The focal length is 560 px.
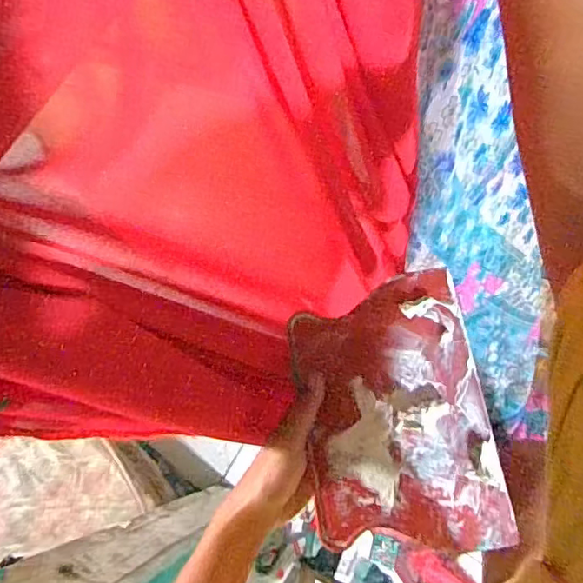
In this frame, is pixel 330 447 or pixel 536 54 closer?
pixel 536 54

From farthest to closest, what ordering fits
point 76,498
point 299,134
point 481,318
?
point 76,498, point 481,318, point 299,134

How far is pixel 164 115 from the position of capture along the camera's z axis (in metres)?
0.297

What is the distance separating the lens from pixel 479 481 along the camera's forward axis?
428mm

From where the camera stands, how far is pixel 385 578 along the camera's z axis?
6.391 feet

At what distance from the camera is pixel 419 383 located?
449 millimetres

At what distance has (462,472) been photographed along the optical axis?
0.433 metres

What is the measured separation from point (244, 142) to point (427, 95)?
7.17 inches

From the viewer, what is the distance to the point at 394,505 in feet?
1.407

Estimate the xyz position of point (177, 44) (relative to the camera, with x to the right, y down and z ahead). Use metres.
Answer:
(-0.056, -0.123, 0.274)

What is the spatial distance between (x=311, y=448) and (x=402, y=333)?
0.117 m

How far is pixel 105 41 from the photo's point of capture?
242mm

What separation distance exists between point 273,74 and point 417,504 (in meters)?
0.323

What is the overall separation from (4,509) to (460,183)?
1.565m

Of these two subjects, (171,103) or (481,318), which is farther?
(481,318)

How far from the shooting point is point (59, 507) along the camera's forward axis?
155.7 cm

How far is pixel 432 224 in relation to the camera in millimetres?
537

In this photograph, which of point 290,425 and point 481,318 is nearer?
point 290,425

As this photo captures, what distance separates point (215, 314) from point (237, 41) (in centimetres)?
20.3

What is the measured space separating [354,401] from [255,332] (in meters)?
0.095

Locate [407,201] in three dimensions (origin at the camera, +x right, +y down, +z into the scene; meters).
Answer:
(0.115, -0.089, 0.543)

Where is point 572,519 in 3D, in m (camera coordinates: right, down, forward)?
(0.121, 0.097, 0.243)

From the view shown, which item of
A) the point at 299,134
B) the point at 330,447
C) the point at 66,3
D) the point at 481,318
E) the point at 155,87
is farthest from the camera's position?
the point at 481,318
